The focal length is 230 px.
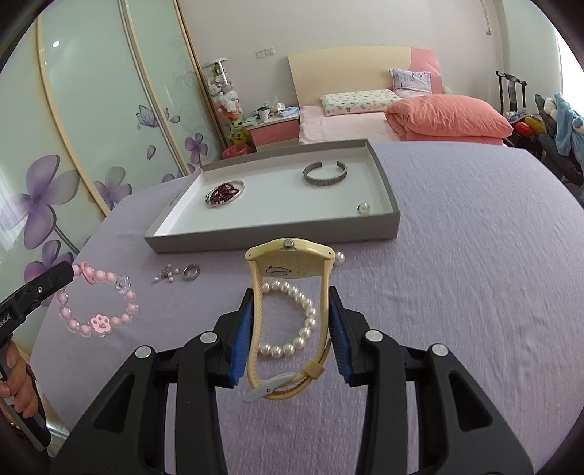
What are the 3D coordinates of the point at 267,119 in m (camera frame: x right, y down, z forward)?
(-0.209, -1.037, 1.795)

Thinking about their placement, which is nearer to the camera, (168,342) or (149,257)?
(168,342)

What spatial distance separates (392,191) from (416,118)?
3.101 feet

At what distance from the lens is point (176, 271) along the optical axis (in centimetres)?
25.1

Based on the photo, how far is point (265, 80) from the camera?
1.776 m

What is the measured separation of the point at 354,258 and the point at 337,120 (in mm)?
1522

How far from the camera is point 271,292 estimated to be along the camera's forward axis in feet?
0.671

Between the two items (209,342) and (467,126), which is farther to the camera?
(467,126)

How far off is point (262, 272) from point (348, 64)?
7.201ft

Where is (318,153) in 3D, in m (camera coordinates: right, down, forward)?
(0.046, -0.143, 0.366)

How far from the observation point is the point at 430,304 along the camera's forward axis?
0.517 feet

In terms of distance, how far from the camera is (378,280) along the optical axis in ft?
0.621

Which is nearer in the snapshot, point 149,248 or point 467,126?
point 149,248

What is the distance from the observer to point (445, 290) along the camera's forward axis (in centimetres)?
16.1

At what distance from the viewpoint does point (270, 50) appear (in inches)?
61.13

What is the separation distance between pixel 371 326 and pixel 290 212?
176mm

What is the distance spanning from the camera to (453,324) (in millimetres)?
137
